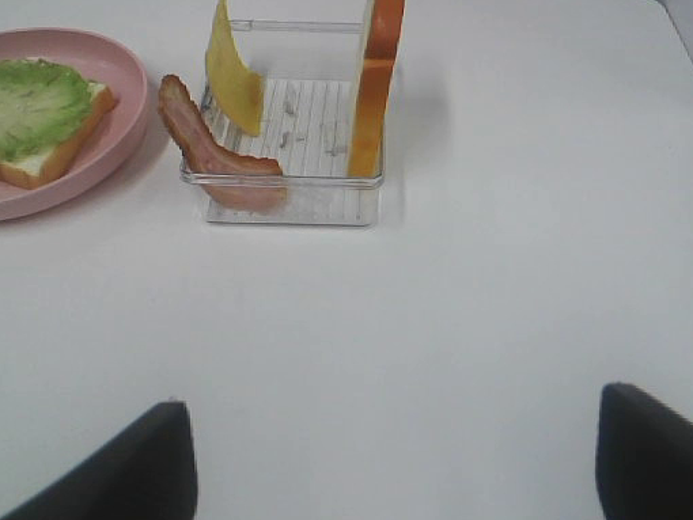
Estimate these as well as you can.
A gripper heading camera-left to come level with the bacon strip halts here. Which error is this, overshot or stopped short?
Stopped short.
Suppose the picture is rotated 360 degrees. Which side of the gripper would the bacon strip then be on, left or right?
Left.
